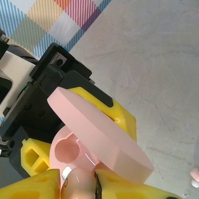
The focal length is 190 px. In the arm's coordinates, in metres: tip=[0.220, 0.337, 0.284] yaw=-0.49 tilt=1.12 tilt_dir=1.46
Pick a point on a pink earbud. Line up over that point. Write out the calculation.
Pink earbud: at (78, 186)
Where the gripper would land: (77, 179)
Gap right in the image: about 0.007 m
Gap up in the image: about -0.004 m
Image right, in the arm's axes = (cos(yaw), sin(yaw)) = (cos(-0.49), sin(-0.49)) = (0.882, -0.471)
Image up, in the arm's axes = (-sin(yaw), cos(yaw)) = (0.471, 0.882)
Move = gap right * image right + gap up * image up = 0.007 * (0.882, -0.471) + (-0.004) * (0.471, 0.882) = (0.004, -0.007) m
New position = tip + move = (0.220, 0.337) + (0.004, -0.007) = (0.224, 0.330) m
Length of the move = sqrt(0.004^2 + (-0.007)^2) = 0.008 m
Lined up before moving (within 0.02 m)? 0.008 < 0.02, so yes
